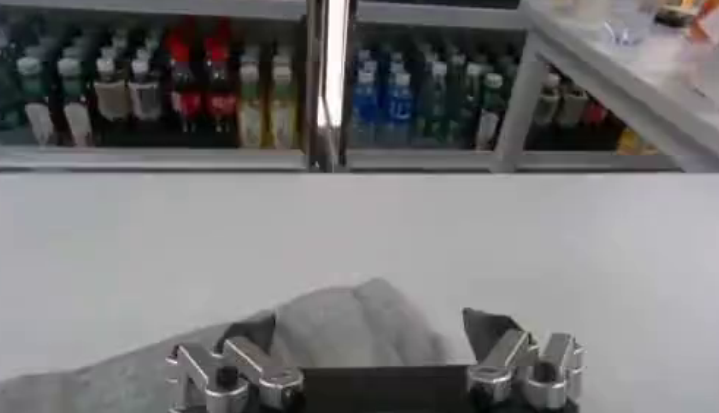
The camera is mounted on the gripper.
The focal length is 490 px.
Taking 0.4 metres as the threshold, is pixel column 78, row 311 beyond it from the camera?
no

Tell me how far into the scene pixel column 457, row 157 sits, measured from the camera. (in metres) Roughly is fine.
Around 1.17 metres.

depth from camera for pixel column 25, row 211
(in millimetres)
That's 267 millimetres.

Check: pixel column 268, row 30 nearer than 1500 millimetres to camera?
yes

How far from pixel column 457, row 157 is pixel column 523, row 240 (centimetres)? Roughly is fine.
~89 centimetres

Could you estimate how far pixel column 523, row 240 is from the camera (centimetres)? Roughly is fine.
Roughly 29 centimetres from the viewpoint.

